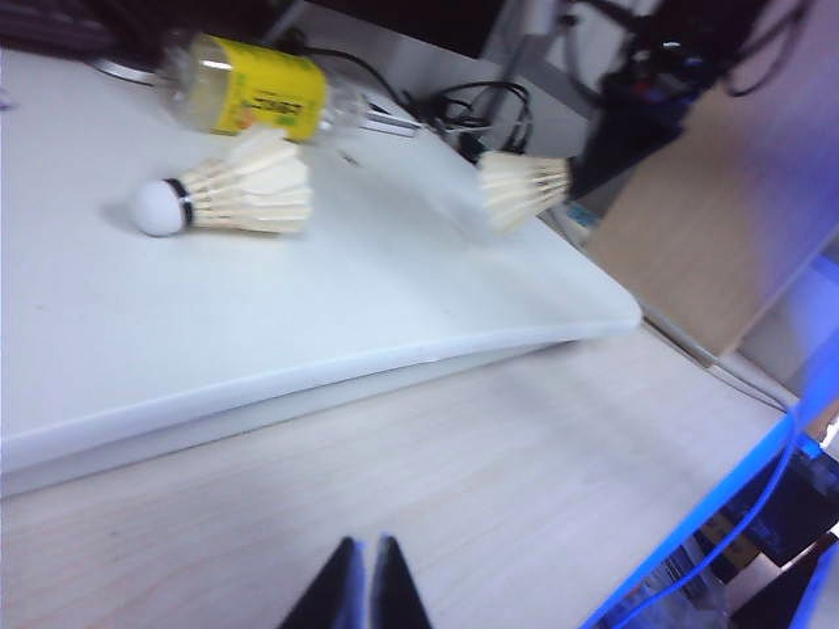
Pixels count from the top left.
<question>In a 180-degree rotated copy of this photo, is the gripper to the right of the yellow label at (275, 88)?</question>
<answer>no</answer>
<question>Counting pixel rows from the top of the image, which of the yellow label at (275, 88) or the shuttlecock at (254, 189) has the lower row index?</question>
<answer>the yellow label</answer>
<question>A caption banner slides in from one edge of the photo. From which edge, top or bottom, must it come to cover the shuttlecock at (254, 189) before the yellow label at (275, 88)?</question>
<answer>bottom</answer>
